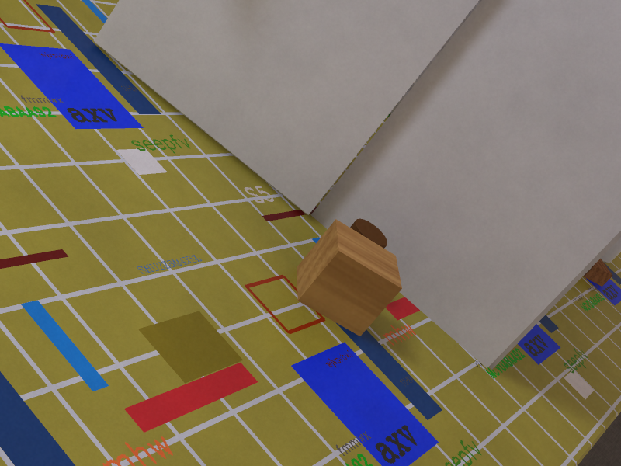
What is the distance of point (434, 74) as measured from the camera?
2.107 feet

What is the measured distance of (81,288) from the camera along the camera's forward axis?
1.538ft

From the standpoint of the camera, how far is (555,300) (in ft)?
2.152

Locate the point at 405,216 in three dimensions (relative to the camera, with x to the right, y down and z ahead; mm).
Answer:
(63, -11, 671)

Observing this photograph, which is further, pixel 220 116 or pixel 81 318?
pixel 220 116

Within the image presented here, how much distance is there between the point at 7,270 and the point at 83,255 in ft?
0.166

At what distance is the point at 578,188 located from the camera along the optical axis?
24.80 inches

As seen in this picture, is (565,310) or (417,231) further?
(565,310)

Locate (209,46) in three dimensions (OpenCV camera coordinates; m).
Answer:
(-0.066, -0.122, 0.665)

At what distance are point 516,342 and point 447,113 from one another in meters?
0.159

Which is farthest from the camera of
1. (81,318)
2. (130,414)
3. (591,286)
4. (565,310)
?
(591,286)

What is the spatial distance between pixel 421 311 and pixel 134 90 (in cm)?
24.2

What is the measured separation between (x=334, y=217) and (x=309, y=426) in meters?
0.219

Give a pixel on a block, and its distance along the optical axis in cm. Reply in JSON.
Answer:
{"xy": [348, 278], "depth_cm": 58.1}

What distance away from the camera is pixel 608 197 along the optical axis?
2.051 ft

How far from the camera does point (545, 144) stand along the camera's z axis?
2.067 feet

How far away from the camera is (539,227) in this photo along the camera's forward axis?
25.35 inches

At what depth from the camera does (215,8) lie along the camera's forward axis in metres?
0.656
